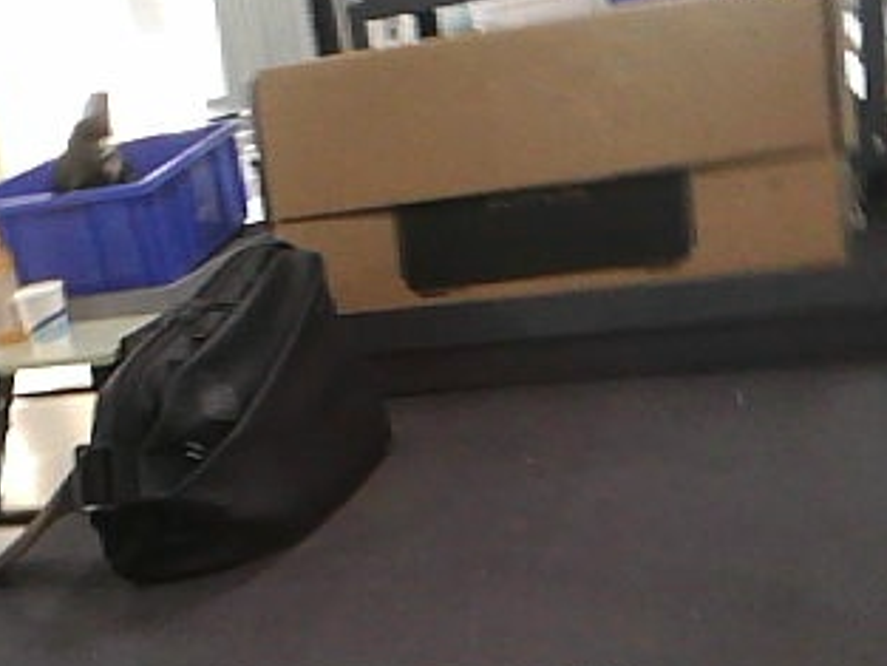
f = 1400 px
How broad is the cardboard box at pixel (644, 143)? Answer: 212 mm
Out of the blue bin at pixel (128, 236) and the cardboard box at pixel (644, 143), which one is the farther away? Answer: the blue bin
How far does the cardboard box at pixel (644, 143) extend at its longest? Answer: 465 mm
